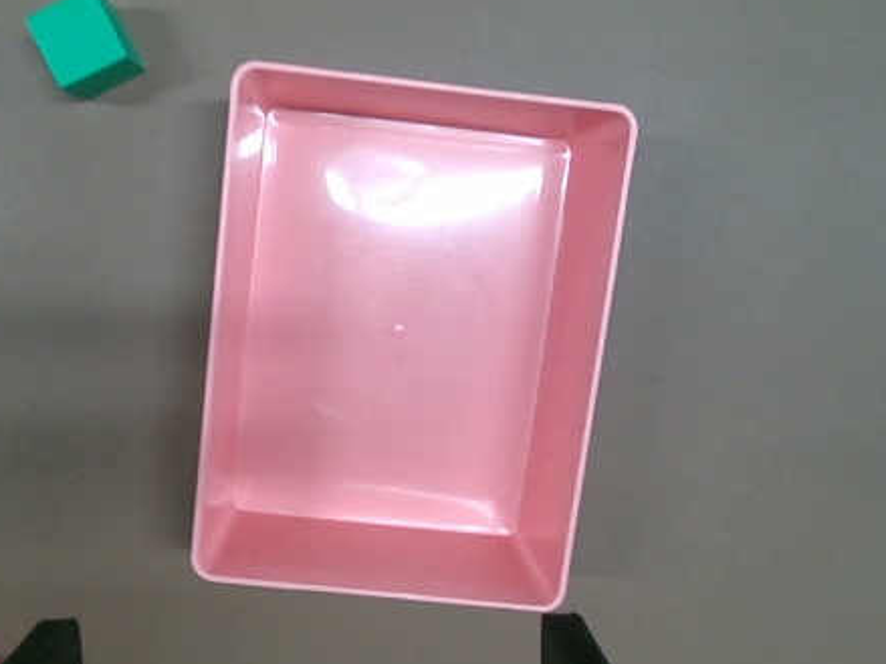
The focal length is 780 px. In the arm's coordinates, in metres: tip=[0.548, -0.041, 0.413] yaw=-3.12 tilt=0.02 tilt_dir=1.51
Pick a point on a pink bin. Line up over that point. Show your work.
Pink bin: at (220, 319)
Where the gripper would land: (344, 346)
Error right in the picture ≈ -0.075 m
Error up in the picture ≈ 0.030 m
Picture right, in the arm's axes = (cos(yaw), sin(yaw)) = (cos(-3.12), sin(-3.12)) = (-1.000, -0.022)
Picture up, in the arm's axes = (-sin(yaw), cos(yaw)) = (0.022, -1.000)
Move = error right × picture right + error up × picture up = -0.075 × (-1.000, -0.022) + 0.030 × (0.022, -1.000) = (0.076, -0.028) m
New position = tip + move = (0.548, -0.041) + (0.076, -0.028) = (0.624, -0.069) m
Length of the move = √(0.076² + (-0.028)²) = 0.081 m
Lined up before the move (within 0.02 m)? 0.081 ≥ 0.02, so no
